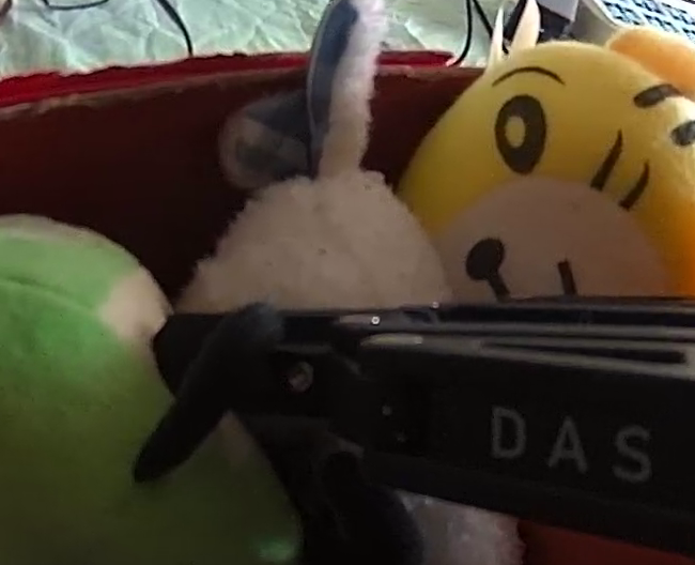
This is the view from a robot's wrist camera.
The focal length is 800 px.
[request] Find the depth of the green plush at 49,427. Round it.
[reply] 12 cm, roughly.
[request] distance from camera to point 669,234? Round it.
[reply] About 18 cm from the camera.
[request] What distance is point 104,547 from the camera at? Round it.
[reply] 13 cm from the camera.
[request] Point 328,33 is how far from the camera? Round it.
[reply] Its depth is about 19 cm.
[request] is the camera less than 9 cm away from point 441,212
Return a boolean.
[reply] false
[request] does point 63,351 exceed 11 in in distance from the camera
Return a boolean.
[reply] false
